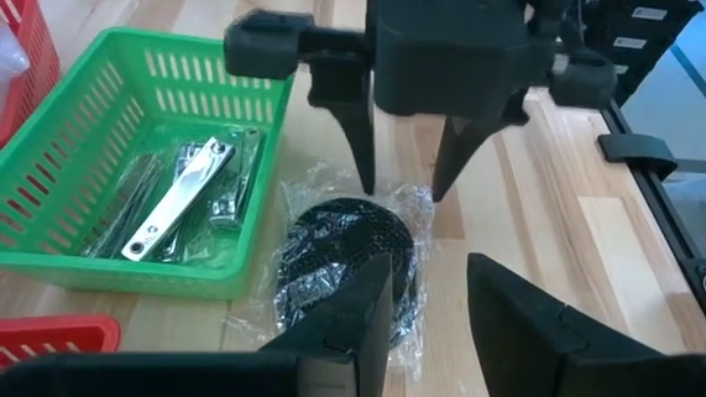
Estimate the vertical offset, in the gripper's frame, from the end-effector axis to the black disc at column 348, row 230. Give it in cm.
down by 4
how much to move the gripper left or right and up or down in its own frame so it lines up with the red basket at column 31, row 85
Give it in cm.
left by 21 and up by 4
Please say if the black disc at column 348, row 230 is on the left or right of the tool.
left
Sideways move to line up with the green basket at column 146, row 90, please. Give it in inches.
left by 7
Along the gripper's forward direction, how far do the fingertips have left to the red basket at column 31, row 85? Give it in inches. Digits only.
5
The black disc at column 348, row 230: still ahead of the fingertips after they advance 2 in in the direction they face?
Yep.
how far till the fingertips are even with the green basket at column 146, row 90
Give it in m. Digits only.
0.17
